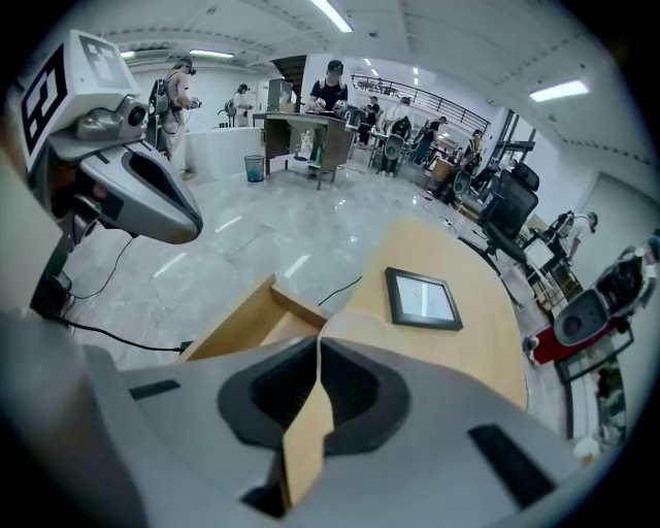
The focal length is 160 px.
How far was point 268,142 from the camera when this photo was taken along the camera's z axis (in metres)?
1.47

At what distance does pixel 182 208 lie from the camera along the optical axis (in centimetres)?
10.6

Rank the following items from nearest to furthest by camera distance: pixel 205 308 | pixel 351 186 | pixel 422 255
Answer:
1. pixel 422 255
2. pixel 205 308
3. pixel 351 186

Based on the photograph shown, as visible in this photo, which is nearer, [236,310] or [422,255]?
[236,310]

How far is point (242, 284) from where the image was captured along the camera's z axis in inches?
28.67

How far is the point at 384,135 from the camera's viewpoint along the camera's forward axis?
7.854 ft

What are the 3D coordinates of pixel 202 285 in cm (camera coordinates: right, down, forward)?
(-60.4, 12.3, 67.5)

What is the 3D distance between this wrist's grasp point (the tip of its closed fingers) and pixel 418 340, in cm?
20.2

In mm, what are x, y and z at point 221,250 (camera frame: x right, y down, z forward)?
(-609, -67, 852)

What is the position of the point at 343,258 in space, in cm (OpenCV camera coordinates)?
(14.2, -1.7, 96.1)

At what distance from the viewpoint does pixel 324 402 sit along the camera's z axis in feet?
0.46

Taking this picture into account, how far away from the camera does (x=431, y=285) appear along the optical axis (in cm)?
27.8

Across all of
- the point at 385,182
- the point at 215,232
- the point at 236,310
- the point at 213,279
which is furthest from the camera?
the point at 385,182

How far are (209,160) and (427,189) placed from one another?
382.2 centimetres

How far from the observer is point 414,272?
1.018 ft

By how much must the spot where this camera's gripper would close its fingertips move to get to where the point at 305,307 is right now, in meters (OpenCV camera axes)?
(-0.021, 0.031, 0.163)

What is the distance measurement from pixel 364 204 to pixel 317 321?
154.3cm

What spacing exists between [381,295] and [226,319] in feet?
0.87

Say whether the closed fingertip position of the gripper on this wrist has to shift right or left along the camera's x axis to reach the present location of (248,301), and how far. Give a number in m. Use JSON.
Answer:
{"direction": "left", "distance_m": 0.126}

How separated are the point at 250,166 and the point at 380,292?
72.60 inches

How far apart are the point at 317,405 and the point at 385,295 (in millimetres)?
198

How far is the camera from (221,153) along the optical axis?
1384 millimetres

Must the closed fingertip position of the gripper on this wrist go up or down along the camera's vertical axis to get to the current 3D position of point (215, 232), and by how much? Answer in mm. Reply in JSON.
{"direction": "up", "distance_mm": 251}

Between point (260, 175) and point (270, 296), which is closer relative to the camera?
point (270, 296)

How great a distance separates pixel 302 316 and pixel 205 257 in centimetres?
82.2

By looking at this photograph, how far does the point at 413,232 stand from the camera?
433 mm

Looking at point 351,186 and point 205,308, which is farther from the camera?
point 351,186
